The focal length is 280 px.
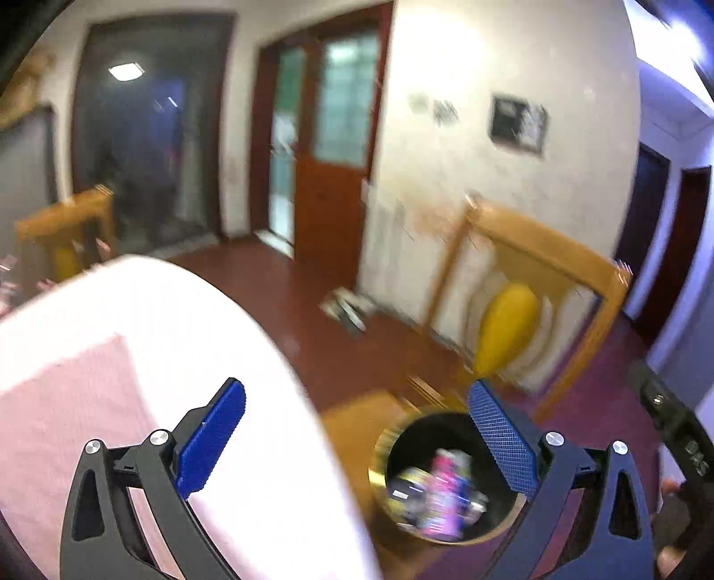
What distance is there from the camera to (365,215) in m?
1.660

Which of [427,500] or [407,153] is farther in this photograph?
[407,153]

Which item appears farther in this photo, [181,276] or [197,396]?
[181,276]

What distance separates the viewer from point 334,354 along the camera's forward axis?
1.453 metres

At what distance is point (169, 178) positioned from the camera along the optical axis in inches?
79.65

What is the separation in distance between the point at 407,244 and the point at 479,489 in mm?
1340

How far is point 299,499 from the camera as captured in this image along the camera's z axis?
19.6 centimetres

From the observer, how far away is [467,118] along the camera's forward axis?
3.305 ft

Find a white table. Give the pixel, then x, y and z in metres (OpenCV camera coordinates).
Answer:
(188, 312), at (-0.278, 0.019, 0.396)

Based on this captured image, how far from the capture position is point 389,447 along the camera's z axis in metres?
0.362

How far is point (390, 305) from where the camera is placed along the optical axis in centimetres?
178.6

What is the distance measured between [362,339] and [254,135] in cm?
223.1

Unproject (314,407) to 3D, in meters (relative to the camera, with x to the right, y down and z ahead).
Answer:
(-0.181, 0.468, 1.153)

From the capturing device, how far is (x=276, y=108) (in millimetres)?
2198

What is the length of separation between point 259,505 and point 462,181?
1387mm

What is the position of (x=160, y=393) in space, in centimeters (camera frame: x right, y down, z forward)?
(-23.8, 11.2, 26.0)

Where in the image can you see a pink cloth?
[72, 424]

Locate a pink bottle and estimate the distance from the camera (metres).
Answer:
[442,495], 0.332 metres

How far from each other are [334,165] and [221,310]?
5.134 feet

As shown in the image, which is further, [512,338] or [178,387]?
[512,338]
